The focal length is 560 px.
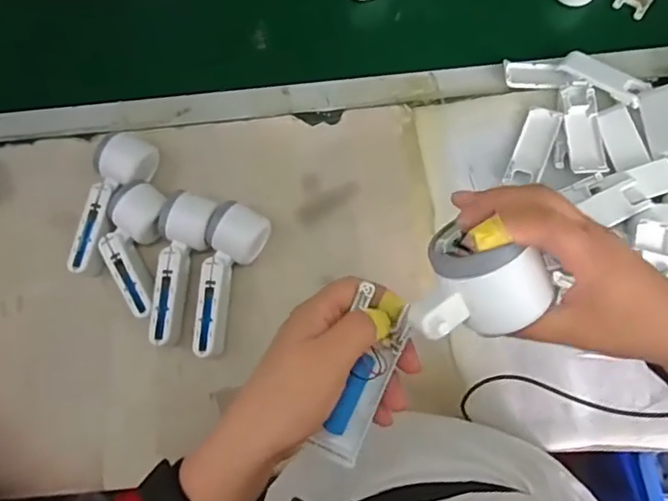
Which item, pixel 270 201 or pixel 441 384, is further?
pixel 270 201

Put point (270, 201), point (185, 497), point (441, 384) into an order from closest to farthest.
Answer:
point (185, 497) → point (441, 384) → point (270, 201)

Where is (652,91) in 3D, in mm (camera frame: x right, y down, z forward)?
(363, -182, 617)

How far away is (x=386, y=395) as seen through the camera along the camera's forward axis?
354mm

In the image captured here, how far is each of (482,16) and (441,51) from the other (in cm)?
7.1

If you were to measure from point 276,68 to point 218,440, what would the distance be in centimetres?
50.3

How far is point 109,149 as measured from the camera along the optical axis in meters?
0.627

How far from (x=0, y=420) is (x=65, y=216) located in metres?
0.229

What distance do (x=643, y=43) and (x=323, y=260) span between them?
0.487 meters

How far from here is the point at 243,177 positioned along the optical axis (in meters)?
0.665

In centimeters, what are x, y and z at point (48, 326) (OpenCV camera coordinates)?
(-32.0, 8.2, 64.6)

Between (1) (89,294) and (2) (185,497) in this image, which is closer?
(2) (185,497)

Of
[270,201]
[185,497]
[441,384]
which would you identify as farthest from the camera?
[270,201]

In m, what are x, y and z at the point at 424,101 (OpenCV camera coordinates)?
(0.111, -0.184, 0.670)

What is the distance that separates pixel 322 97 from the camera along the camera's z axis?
0.682 meters

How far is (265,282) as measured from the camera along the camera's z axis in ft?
2.107

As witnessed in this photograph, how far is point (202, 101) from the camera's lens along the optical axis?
68.8cm

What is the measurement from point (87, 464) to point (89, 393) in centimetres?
7.1

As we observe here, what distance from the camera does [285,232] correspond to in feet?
2.151

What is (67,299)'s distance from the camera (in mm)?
651

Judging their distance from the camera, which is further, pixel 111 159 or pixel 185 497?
pixel 111 159

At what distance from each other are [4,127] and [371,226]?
477 mm

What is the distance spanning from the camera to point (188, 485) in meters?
0.305
